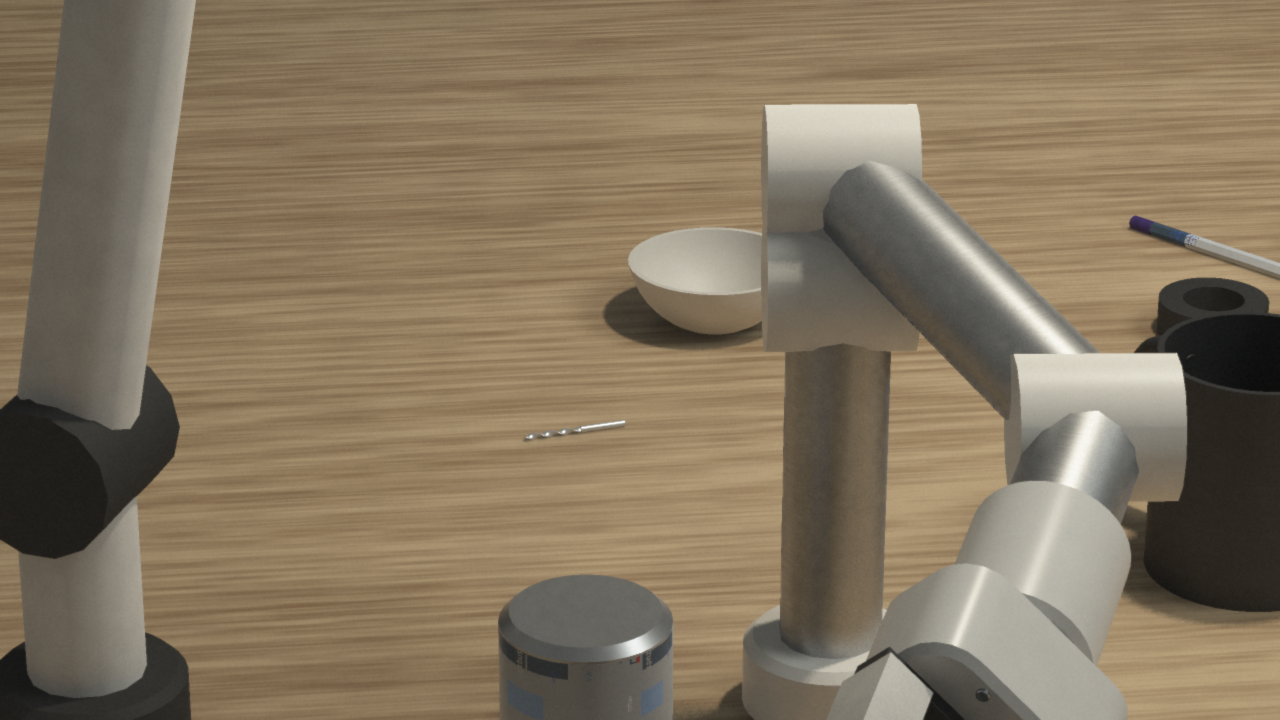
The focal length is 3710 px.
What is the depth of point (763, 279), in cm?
150.4
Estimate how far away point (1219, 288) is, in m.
1.941
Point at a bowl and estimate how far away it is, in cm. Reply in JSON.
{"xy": [702, 278], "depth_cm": 197.2}
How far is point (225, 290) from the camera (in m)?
1.982
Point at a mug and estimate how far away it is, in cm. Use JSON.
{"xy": [1224, 466], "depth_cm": 163.0}
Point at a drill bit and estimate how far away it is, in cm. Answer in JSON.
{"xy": [578, 429], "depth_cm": 182.1}
